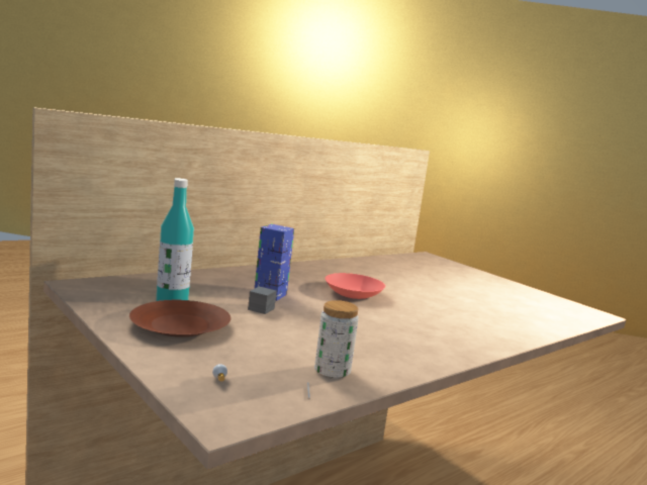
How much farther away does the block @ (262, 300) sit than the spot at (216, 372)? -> The block @ (262, 300) sits deeper in the scene than the spot at (216, 372), by 1.2 feet.
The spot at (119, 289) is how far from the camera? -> The depth of the spot at (119, 289) is 4.8 feet.
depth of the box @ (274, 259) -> Relative to the camera, the box @ (274, 259) sits at a depth of 4.9 feet.
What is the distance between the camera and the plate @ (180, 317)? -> The estimated depth of the plate @ (180, 317) from the camera is 4.3 feet.
